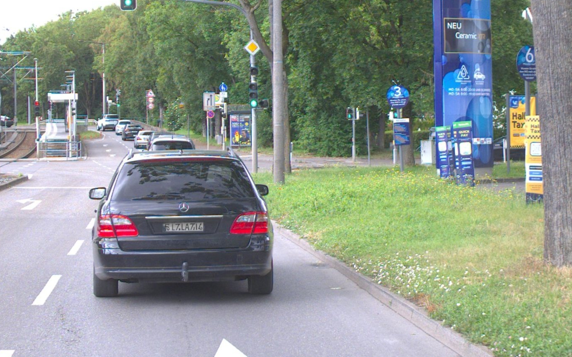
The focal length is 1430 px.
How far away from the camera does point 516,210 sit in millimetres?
21020

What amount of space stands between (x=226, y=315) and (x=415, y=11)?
33.1m

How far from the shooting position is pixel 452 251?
53.2 feet

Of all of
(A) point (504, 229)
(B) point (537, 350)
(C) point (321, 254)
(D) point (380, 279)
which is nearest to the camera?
(B) point (537, 350)

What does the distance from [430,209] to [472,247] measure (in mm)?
5258

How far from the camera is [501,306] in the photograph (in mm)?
11307

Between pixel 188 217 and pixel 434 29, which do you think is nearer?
pixel 188 217

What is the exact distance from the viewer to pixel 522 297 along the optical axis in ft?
39.2

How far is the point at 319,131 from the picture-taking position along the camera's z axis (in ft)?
253

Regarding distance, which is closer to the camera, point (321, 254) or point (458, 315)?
point (458, 315)

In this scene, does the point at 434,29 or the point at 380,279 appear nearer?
the point at 380,279

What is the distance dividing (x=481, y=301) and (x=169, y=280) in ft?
9.47

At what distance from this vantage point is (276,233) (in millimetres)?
13080

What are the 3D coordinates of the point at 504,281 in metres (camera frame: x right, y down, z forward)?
(1.90, 0.89, 12.54)

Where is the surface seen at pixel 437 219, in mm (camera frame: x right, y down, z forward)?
(2184, 582, 20667)

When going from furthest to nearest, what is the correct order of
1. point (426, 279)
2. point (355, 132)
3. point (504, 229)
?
point (355, 132)
point (504, 229)
point (426, 279)

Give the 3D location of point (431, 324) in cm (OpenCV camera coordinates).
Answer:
(120, 120, 1182)

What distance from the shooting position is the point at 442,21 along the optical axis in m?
44.6

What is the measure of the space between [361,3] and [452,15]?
1089 cm

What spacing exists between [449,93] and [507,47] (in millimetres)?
4173

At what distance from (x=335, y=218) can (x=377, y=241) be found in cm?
464

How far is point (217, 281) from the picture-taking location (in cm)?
1292

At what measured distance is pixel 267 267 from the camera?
13000 mm
